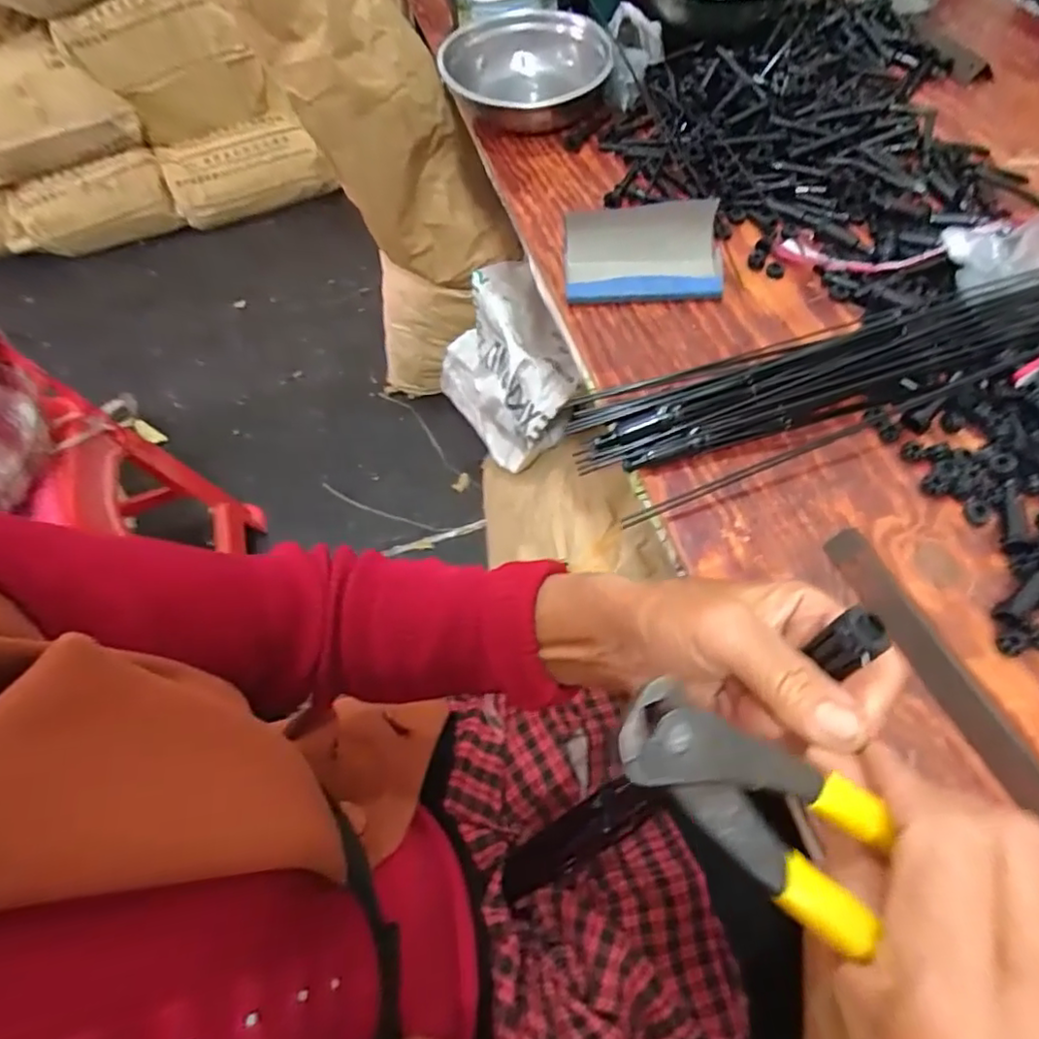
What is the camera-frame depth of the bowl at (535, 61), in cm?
82.3
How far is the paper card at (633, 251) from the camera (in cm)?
63.3
